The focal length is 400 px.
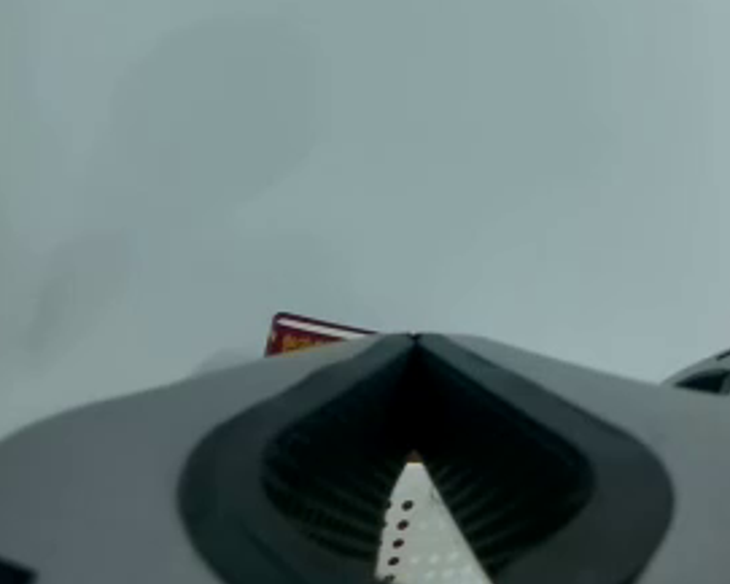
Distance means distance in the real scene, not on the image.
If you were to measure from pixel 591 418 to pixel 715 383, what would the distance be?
17.7 centimetres

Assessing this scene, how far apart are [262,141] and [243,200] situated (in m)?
0.071

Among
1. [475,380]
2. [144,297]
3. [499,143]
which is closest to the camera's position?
[475,380]

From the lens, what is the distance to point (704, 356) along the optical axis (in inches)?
25.21

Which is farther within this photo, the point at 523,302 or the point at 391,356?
the point at 523,302

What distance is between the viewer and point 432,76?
46.3 centimetres

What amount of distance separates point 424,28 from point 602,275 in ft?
1.469

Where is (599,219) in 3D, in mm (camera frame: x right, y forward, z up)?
(348, 545, 90)

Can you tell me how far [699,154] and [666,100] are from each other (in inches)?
5.02

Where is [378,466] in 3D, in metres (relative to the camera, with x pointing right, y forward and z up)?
(0.003, 0.113, -0.047)

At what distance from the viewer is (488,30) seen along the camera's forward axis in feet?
1.535

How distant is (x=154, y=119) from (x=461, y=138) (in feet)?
1.238

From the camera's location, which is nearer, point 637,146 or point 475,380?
point 475,380

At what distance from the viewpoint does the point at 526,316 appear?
0.538 metres

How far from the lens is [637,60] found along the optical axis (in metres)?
0.528

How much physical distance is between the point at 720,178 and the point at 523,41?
51.2cm

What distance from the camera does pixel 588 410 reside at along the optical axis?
0.252 ft

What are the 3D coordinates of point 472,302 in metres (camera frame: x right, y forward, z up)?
(0.135, 0.518, -0.017)

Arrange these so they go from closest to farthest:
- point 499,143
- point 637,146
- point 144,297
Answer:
1. point 144,297
2. point 499,143
3. point 637,146

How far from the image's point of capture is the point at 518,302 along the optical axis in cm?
53.2

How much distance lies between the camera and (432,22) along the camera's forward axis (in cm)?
45.1

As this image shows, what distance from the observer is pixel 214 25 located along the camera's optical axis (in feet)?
1.320
